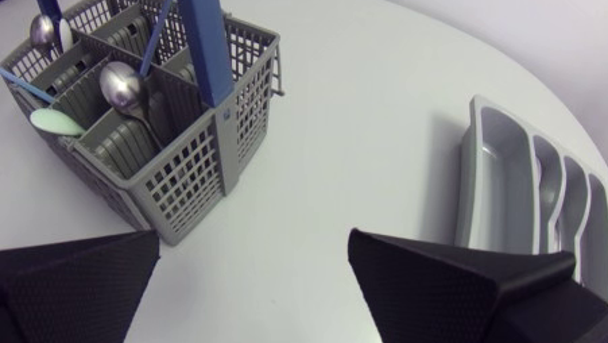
(1) Please tell me the depth of the basket at (x=177, y=149) as seen from the camera. [cm]
Solution: 15.0 centimetres
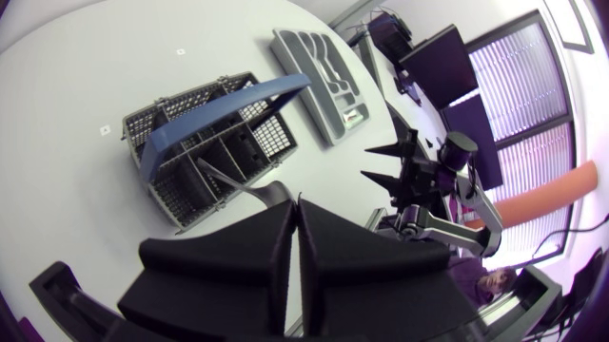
(2) Please tell me the depth of the point at (x=395, y=64) as seen from the camera. [cm]
Solution: 133.8 centimetres
